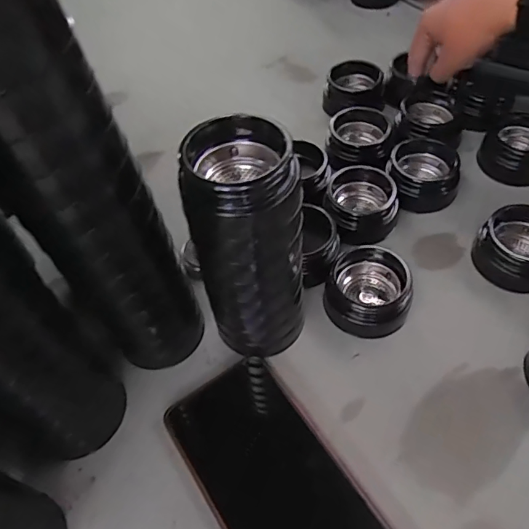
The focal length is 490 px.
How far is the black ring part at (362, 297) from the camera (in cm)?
36.2
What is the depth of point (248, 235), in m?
0.273
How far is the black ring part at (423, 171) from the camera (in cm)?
43.0
